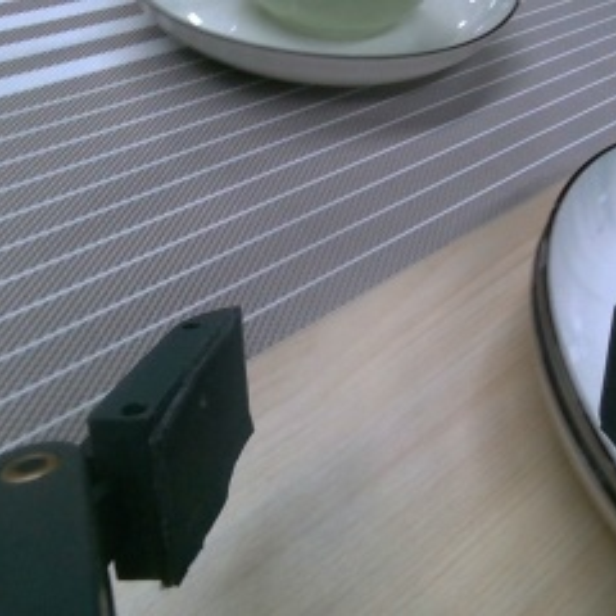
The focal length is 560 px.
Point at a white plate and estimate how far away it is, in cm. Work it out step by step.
Location: (386, 65)
Endpoints: (183, 43), (483, 43)
Span in the image = 483 - 183 = 300 px
Real span ≈ 11.8 cm
Distance = focal length * real span / span in the image = 560 * 11.8 / 300 = 22.0 cm
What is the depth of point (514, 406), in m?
0.164
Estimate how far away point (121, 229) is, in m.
0.183
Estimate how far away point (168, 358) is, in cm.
8.0
